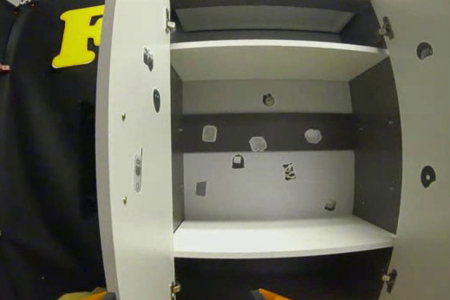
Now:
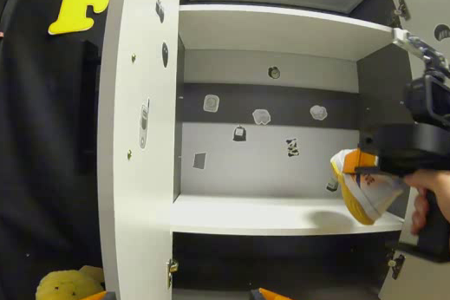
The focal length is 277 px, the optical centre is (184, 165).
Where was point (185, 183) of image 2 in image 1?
[188, 210]
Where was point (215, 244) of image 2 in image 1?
[217, 269]
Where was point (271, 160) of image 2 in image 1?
[269, 185]
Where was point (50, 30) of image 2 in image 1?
[54, 64]
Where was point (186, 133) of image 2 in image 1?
[187, 163]
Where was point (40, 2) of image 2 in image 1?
[42, 34]
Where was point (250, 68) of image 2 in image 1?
[244, 96]
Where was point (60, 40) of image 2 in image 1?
[63, 74]
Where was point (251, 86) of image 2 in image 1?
[247, 114]
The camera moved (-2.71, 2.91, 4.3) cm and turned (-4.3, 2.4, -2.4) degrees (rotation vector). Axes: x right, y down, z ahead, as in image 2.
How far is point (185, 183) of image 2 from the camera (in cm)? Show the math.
In image 1: (188, 210)
Lens distortion: too large to triangulate
Depth by eye ~ 74.1 cm
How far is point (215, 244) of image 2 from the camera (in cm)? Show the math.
In image 1: (217, 269)
Lens distortion: too large to triangulate
Depth by eye ~ 70.6 cm
